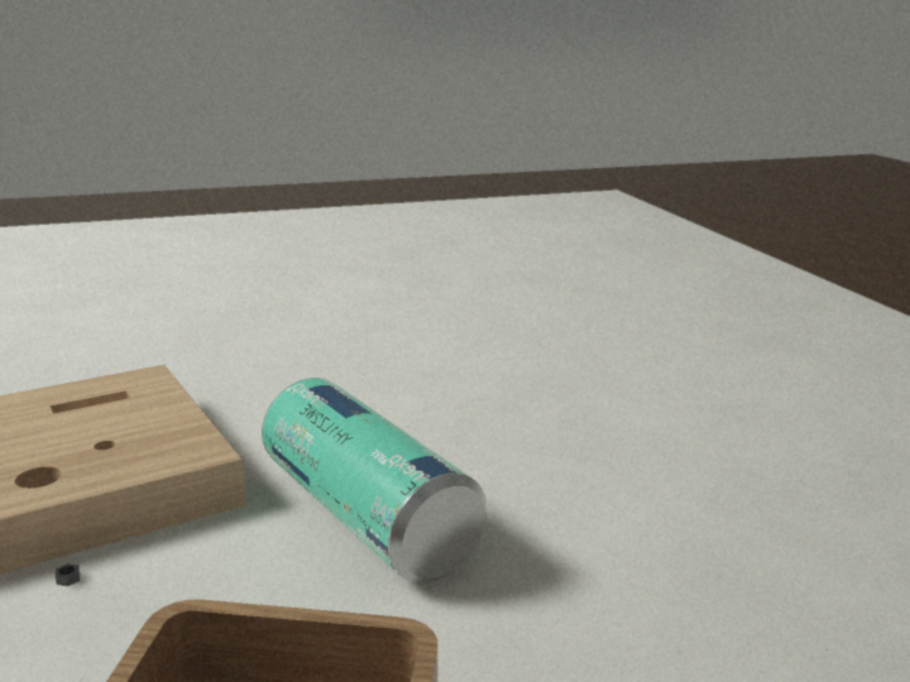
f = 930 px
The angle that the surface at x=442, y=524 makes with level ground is 90°.
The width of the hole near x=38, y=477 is 21 millimeters.
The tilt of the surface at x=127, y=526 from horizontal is 90°.
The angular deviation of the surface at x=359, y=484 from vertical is 33°.
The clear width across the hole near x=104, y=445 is 11 millimeters.
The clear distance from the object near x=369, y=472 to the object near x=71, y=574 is 107 millimeters.
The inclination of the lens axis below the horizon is 21°.
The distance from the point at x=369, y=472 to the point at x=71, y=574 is 139 millimeters.
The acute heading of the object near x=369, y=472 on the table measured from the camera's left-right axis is 54°.
